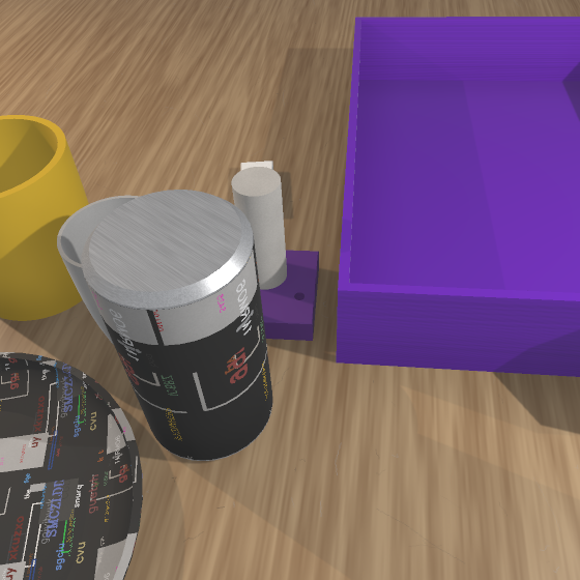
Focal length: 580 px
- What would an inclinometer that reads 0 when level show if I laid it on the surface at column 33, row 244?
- 89°
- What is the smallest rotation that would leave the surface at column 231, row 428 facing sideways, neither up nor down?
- 0°
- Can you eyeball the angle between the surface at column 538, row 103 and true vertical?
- 90°
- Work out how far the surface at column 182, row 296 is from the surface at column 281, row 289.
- 15 centimetres
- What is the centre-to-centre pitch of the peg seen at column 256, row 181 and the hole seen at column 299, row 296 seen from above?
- 3 centimetres
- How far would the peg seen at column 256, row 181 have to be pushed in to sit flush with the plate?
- 7 centimetres
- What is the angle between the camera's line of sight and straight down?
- 43°
